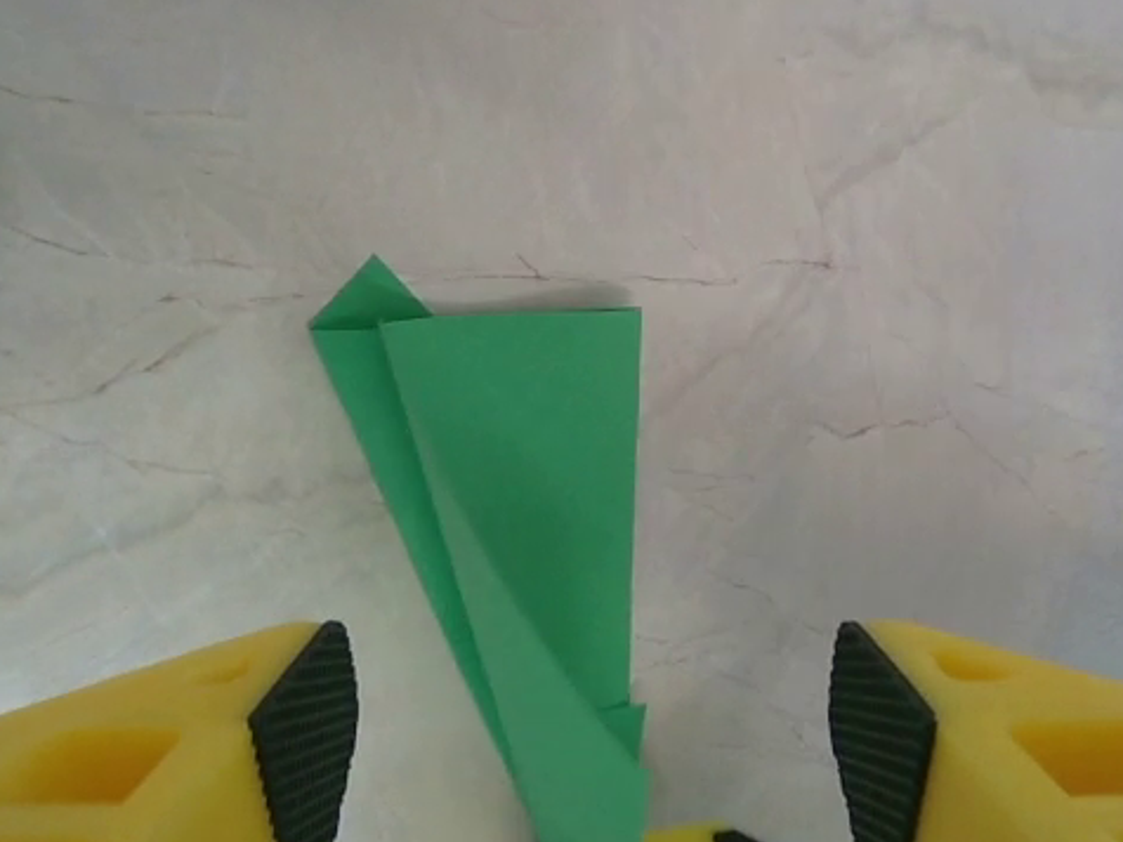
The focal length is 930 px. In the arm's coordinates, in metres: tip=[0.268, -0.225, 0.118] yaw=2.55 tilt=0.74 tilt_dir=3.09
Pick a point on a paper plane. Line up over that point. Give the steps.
Paper plane: at (529, 484)
Going straight down, the gripper lands at: (250, 468)
Gap right in the image ≈ 0.062 m
Gap up in the image ≈ -0.013 m
Image right, in the arm's axes = (cos(yaw), sin(yaw)) = (cos(2.55), sin(2.55)) = (-0.830, 0.558)
Image up, in the arm's axes = (-sin(yaw), cos(yaw)) = (-0.558, -0.830)
Move = gap right × image right + gap up × image up = 0.062 × (-0.830, 0.558) + (-0.013) × (-0.558, -0.830) = (-0.044, 0.045) m
Target = tip + move = (0.268, -0.225) + (-0.044, 0.045) = (0.224, -0.180) m
Distance to move = √((-0.044)² + 0.045²) = 0.063 m
Lined up before the move (within 0.02 m)? 0.063 ≥ 0.02, so no
